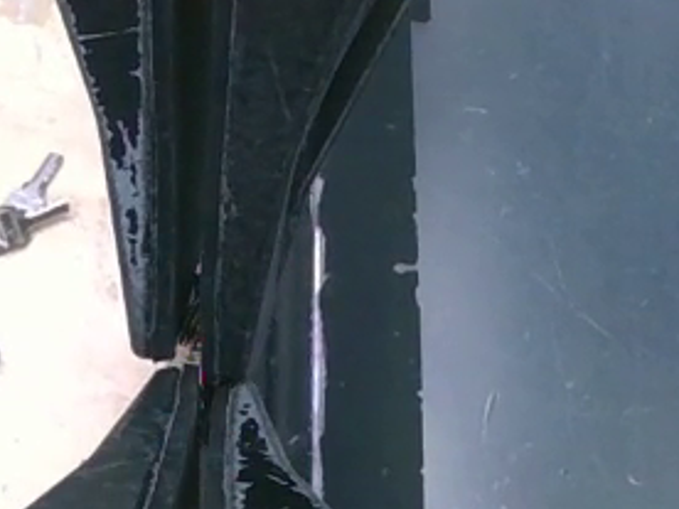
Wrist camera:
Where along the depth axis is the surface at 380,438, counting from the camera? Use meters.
0.469
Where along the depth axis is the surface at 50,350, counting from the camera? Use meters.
0.453
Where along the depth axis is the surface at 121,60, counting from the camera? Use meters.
0.112
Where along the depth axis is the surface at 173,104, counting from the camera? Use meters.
0.114
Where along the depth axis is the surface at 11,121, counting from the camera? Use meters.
0.491
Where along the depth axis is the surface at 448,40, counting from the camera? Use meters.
0.568
